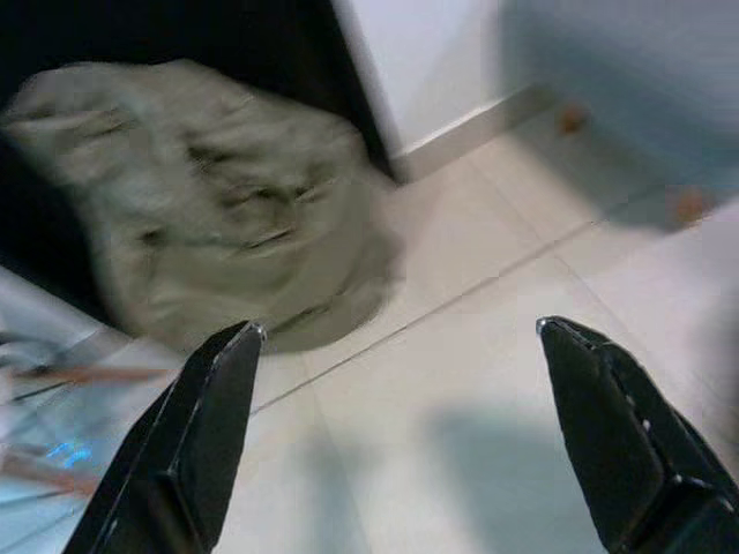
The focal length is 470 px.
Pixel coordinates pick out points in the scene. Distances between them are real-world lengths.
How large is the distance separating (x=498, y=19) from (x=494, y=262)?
0.477m

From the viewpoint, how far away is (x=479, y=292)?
3.008ft

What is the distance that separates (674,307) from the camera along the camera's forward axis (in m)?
0.812

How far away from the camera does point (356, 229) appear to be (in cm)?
81.7

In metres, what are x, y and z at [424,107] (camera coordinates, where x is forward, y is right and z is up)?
(0.994, 0.116, 0.351)

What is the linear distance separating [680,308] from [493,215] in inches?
15.18

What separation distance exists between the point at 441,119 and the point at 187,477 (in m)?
1.049

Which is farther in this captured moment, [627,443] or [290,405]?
[290,405]

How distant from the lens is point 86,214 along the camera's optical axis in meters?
0.937

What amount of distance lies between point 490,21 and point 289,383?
82.0 cm

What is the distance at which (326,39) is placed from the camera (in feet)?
2.860

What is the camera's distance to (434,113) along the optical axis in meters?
1.015

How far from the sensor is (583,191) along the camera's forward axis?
0.962m

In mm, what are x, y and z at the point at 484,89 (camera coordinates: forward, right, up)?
(1016, 250, 400)

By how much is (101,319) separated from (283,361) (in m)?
0.432

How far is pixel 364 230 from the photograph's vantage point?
32.98 inches

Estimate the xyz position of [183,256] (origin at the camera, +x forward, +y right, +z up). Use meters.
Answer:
(0.804, -0.320, 0.028)

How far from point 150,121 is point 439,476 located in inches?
28.01

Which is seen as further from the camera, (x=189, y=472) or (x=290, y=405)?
(x=290, y=405)

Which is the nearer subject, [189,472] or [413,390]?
[189,472]

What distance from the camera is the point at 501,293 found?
2.957 ft
